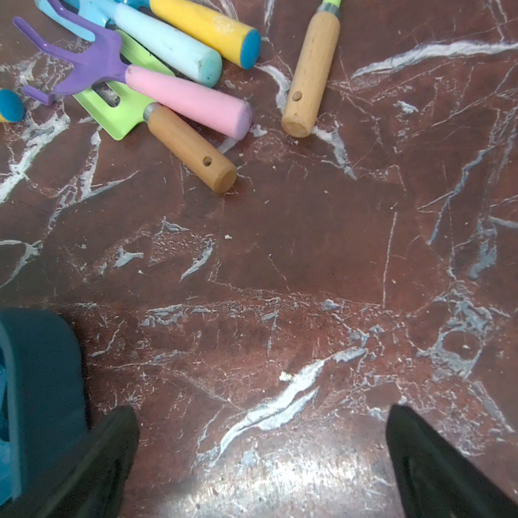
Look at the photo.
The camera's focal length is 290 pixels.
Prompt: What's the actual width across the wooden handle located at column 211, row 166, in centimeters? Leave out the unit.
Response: 2.2

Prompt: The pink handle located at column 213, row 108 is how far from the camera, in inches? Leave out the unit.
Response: 8.3

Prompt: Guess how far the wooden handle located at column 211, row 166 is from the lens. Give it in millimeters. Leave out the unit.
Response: 202

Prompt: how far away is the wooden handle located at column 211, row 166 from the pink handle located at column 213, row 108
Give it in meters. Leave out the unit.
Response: 0.042

